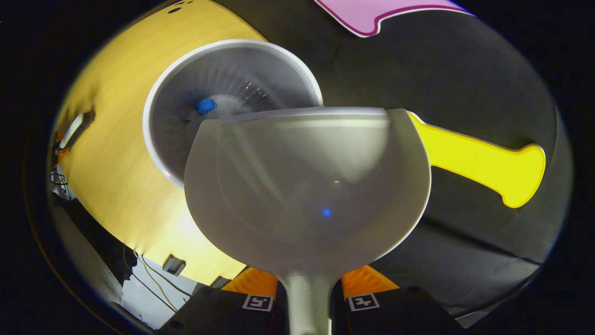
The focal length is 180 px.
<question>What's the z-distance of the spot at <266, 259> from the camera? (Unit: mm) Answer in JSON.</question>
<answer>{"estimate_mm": 109}</answer>
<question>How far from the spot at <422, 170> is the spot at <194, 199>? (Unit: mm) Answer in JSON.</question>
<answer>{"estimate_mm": 191}</answer>
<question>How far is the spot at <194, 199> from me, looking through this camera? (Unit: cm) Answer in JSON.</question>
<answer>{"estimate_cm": 12.4}</answer>
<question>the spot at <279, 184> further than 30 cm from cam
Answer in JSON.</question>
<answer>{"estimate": false}</answer>
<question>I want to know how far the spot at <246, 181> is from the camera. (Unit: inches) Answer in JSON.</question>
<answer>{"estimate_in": 6.2}</answer>
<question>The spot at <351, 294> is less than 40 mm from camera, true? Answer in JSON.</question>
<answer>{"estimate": false}</answer>
